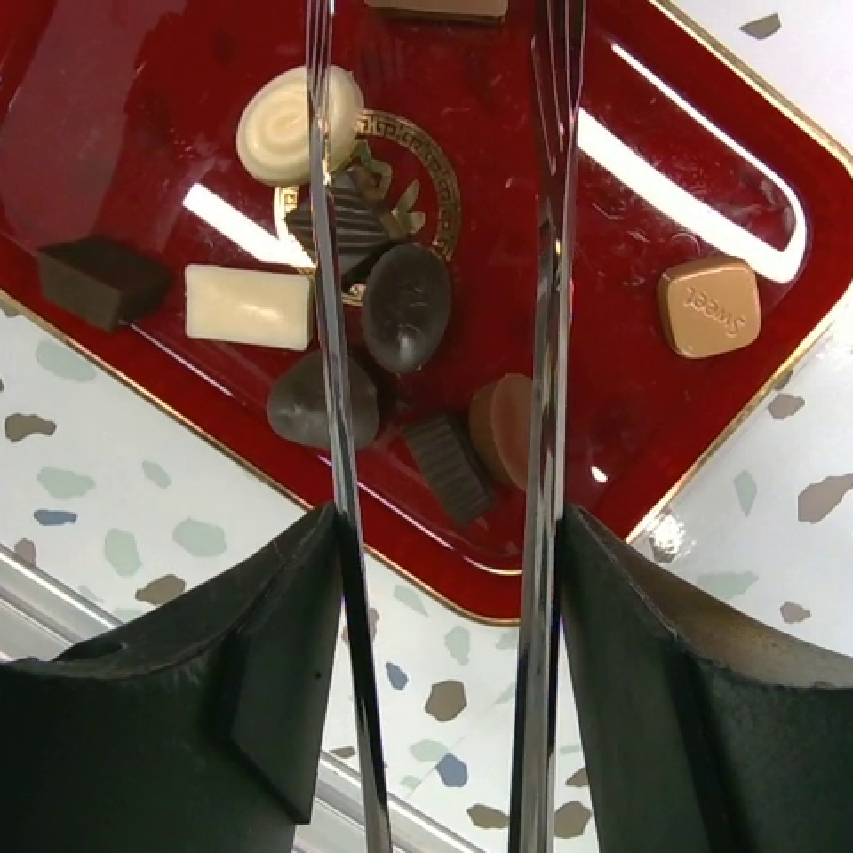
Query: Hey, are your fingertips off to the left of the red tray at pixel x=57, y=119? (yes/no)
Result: No
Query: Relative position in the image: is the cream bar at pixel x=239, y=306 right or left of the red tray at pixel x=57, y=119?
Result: Right
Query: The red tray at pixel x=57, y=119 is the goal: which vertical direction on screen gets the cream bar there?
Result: Up
